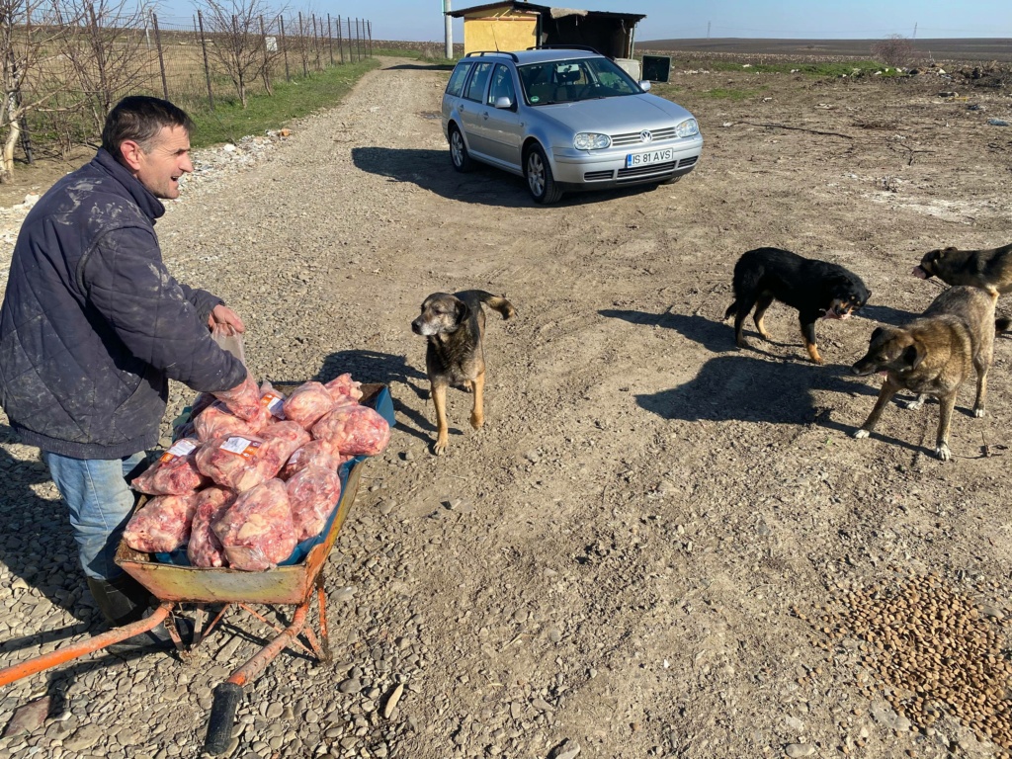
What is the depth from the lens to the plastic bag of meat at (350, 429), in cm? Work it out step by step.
Opposite edges: (311, 429), (390, 429)
Actual span parallel to the image plane ≈ 38.9 cm
Apparent span = 390 - 311 = 79 px
Focal length ≈ 660 px
Depth = focal length * actual span / apparent span = 660 * 38.9 / 79 = 325.0 cm
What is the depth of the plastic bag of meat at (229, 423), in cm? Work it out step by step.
Opposite edges: (196, 437), (260, 427)
Actual span parallel to the image plane ≈ 29.8 cm
Apparent span = sqrt((260 - 196)^2 + (437 - 427)^2) = 65 px
Depth = focal length * actual span / apparent span = 660 * 29.8 / 65 = 302.6 cm
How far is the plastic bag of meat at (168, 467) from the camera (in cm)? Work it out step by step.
Opposite edges: (138, 491), (197, 439)
Actual span parallel to the image plane ≈ 34.2 cm
Apparent span = sqrt((197 - 138)^2 + (491 - 439)^2) = 79 px
Depth = focal length * actual span / apparent span = 660 * 34.2 / 79 = 285.7 cm
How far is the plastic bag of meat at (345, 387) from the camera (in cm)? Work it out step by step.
Opposite edges: (324, 386), (361, 386)
Actual span parallel to the image plane ≈ 20.9 cm
Apparent span = 361 - 324 = 37 px
Depth = focal length * actual span / apparent span = 660 * 20.9 / 37 = 372.8 cm
